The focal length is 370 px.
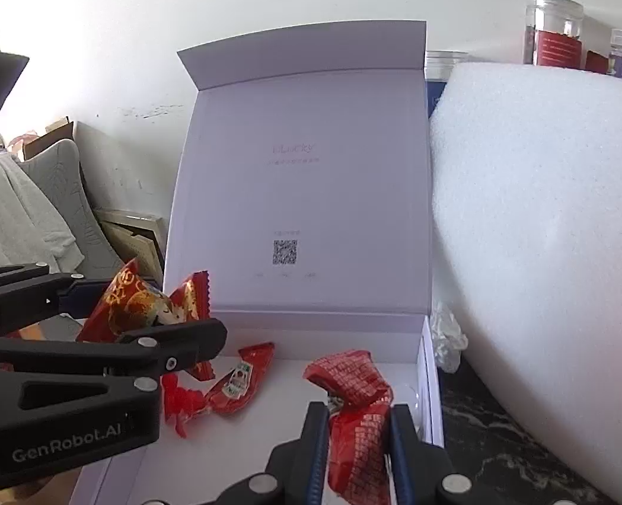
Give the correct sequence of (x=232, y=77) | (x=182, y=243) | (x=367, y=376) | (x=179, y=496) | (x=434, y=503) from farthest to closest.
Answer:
(x=232, y=77), (x=182, y=243), (x=179, y=496), (x=367, y=376), (x=434, y=503)

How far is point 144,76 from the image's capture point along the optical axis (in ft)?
2.071

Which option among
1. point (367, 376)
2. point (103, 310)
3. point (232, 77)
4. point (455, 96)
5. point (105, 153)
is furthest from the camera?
point (105, 153)

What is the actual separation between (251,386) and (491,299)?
0.638ft

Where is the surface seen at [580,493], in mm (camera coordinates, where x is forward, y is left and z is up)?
(159, -186, -161)

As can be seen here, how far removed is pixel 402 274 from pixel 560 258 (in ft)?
0.377

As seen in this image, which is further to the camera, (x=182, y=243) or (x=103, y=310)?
(x=182, y=243)

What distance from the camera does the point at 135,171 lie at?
81.0cm

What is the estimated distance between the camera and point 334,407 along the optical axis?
0.111 meters

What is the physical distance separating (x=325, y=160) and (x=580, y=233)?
7.77 inches

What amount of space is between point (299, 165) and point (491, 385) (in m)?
0.234

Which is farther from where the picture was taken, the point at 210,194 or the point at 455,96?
the point at 210,194

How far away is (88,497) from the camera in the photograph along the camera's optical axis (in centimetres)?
16.6

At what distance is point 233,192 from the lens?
0.998ft

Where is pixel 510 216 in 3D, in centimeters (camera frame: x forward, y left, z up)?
(20.8, -12.6, 2.7)

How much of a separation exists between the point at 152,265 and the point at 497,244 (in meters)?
0.883

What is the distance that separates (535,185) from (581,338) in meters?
0.097

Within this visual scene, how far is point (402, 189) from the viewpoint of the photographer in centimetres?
27.3

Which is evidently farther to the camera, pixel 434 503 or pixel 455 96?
pixel 455 96

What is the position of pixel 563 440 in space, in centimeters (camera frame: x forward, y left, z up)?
(18.3, -17.4, -12.5)

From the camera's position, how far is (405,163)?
0.911 ft

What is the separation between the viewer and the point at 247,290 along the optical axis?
28.3 centimetres

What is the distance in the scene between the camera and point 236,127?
1.052ft
